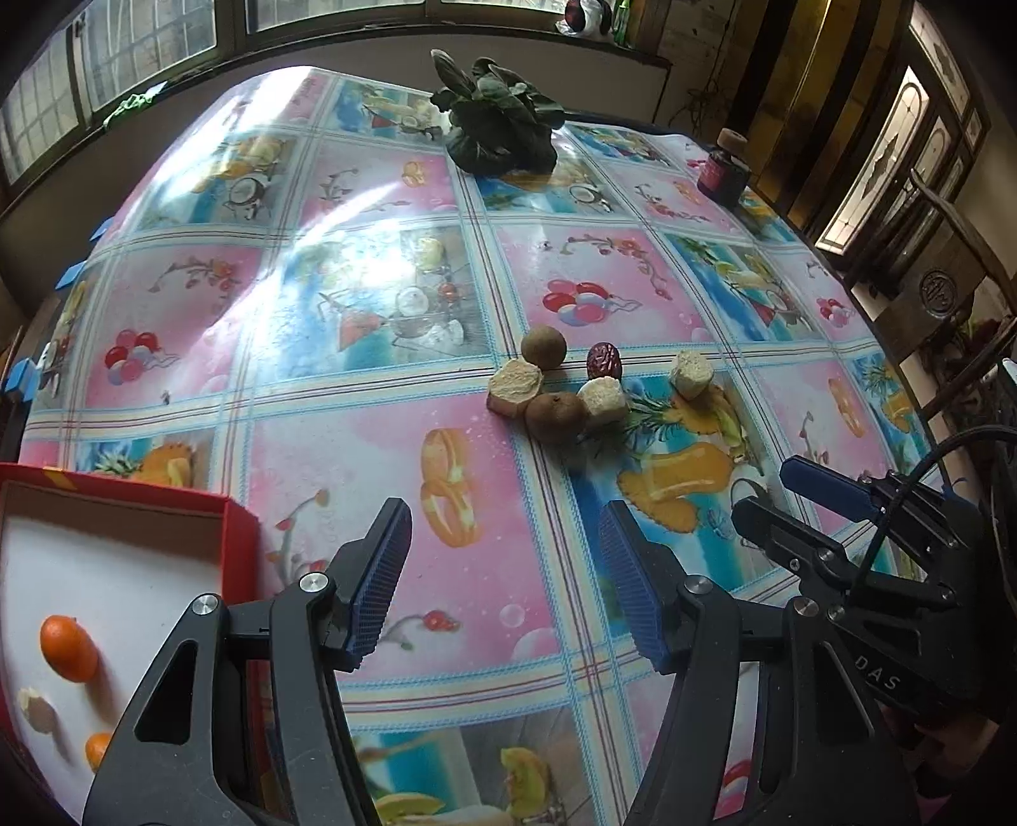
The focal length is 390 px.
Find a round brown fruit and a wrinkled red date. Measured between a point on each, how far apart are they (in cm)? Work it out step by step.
Round brown fruit: pixel (545, 348), depth ≈ 18.8 cm
Wrinkled red date: pixel (602, 359), depth ≈ 18.8 cm
Offset across the image ≈ 2.9 cm
Depth offset = 18.8 - 18.8 = 0.0 cm
Distance = √(offset across the image² + depth offset²) = √(2.9² + 0.0²) = 2.9 cm
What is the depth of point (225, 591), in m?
0.10
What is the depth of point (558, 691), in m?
0.12
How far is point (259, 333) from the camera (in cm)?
19.6
